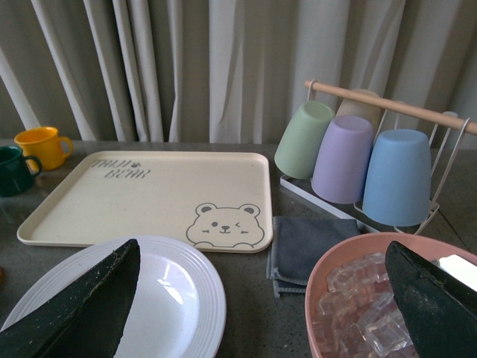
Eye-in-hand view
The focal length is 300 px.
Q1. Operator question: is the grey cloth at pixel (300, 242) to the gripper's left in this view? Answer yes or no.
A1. no

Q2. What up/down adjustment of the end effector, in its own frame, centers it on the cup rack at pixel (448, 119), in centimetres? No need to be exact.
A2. The up/down move of the end effector in its own frame that lines it up with the cup rack at pixel (448, 119) is 5 centimetres down.

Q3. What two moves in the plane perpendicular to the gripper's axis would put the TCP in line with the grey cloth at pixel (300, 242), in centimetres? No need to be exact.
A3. Move the gripper 8 centimetres right and 20 centimetres down.

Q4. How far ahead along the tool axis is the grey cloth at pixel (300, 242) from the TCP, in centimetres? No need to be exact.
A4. 24 centimetres in the pointing direction.

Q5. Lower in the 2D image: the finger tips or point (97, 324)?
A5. Point (97, 324) is lower in the 2D image.

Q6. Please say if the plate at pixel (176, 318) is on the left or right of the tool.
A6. Left!

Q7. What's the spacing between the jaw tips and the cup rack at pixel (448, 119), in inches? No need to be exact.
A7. Distance is 15 inches.

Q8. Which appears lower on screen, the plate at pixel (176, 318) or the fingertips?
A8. The plate at pixel (176, 318) is lower in the 2D image.

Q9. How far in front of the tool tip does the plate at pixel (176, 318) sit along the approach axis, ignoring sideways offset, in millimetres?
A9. I'd say 128 millimetres.

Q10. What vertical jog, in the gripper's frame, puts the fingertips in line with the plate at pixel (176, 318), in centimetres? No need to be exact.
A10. The up/down offset of the plate at pixel (176, 318) from the tool axis, in the gripper's own frame, is 22 centimetres down.

